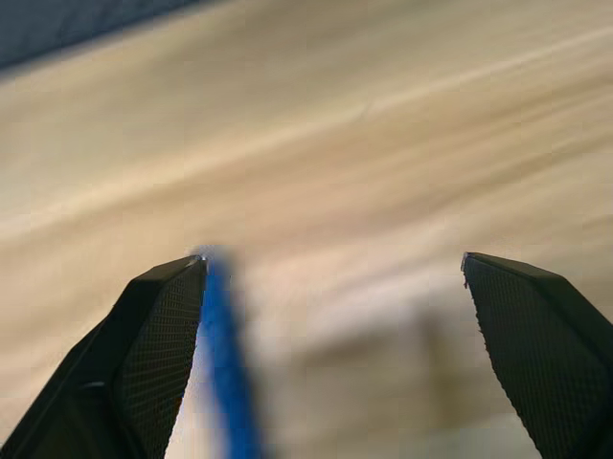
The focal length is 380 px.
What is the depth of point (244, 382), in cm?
14.7
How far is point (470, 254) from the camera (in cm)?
10.3
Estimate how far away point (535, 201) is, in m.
0.15
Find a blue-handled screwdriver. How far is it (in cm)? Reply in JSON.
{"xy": [225, 368], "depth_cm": 15.0}
